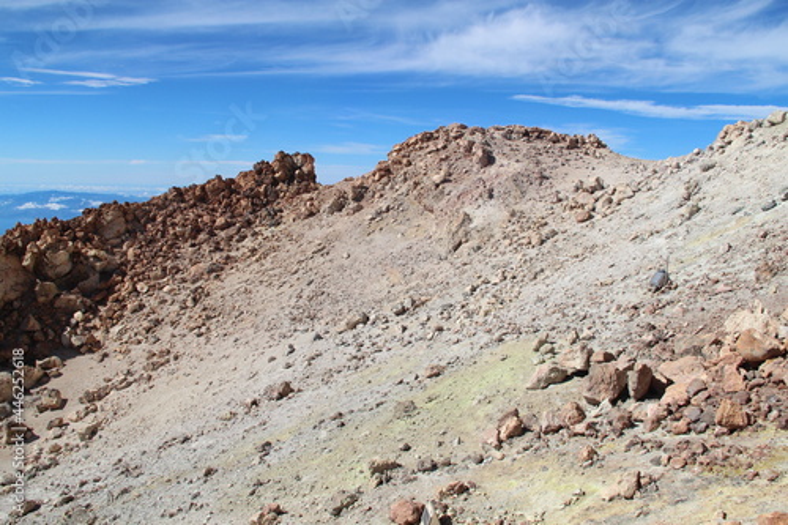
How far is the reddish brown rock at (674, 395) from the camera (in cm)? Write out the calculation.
Edge pixels: (660, 399), (689, 399)
Physical span ≈ 31.6 cm
Span in the image = 689 − 660 = 29 px
Focal length ≈ 600 px
Depth = focal length × physical span / span in the image = 600 × 31.6 / 29 = 653.8 cm
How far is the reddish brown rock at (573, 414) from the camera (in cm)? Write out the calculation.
Edge pixels: (562, 417), (583, 408)
Physical span ≈ 27.3 cm
Span in the image = √((583 − 562)² + (417 − 408)²) = 23 px
Depth = focal length × physical span / span in the image = 600 × 27.3 / 23 = 712.2 cm
